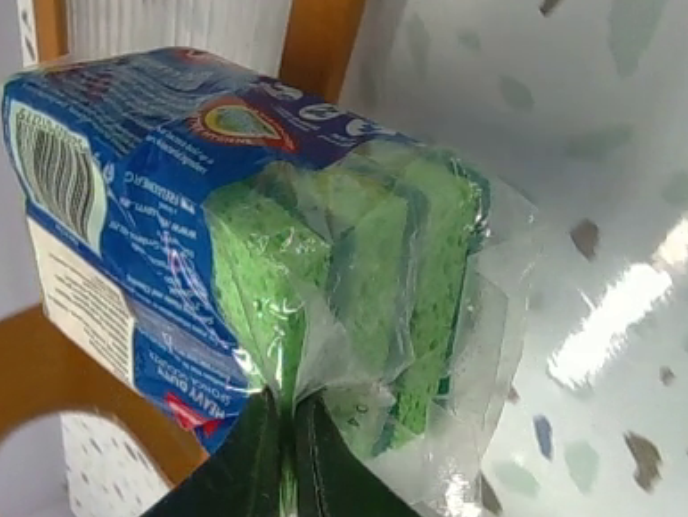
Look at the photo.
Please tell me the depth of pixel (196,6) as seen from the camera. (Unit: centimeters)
I'd estimate 28.3 centimeters.
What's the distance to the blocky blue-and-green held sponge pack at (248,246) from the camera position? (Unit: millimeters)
121 millimeters or so.
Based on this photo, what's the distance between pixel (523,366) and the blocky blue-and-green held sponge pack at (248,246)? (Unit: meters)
About 0.137 meters, straight-line.
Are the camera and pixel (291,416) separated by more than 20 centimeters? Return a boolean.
False
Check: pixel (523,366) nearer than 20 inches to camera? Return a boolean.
True
